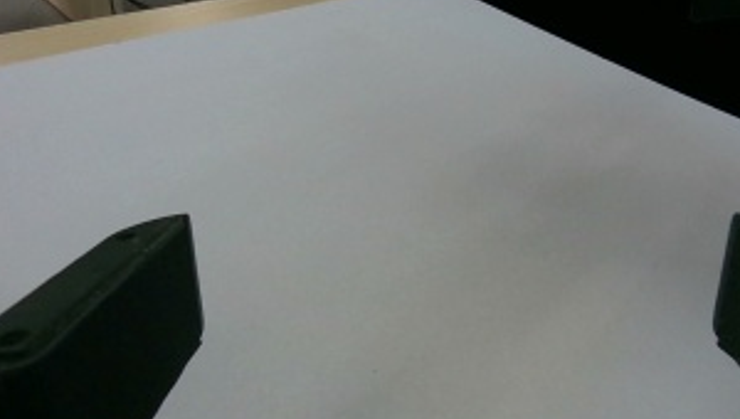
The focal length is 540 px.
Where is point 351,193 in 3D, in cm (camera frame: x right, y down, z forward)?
(-1.1, -1.1, 34.4)

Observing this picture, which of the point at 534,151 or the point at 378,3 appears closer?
the point at 534,151

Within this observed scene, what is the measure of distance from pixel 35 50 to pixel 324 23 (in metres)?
0.254

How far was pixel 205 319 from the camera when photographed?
0.857ft

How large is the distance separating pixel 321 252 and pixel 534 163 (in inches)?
7.34

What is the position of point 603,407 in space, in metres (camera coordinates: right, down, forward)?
(0.110, 0.094, 0.246)

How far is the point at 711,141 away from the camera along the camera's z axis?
0.458 m

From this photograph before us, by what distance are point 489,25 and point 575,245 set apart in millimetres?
356

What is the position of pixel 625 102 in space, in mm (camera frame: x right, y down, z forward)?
(249, -104, 497)

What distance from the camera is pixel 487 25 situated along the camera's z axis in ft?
1.959

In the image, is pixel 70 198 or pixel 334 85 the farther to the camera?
pixel 334 85

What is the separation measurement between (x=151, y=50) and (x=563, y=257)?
1.203 ft

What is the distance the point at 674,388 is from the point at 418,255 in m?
0.149

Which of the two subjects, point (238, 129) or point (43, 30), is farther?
point (43, 30)

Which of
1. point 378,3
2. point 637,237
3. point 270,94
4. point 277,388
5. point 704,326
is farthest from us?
point 378,3

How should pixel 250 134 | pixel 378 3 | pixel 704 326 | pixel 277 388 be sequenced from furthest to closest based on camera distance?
pixel 378 3
pixel 250 134
pixel 704 326
pixel 277 388

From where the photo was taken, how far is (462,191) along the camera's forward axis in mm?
360

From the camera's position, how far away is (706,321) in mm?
294

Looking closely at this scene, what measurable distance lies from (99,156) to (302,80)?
16.9 cm

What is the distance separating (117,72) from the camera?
0.420 meters

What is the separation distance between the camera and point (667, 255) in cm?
33.4

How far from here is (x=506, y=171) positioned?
1.259 feet

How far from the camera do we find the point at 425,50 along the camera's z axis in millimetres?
524
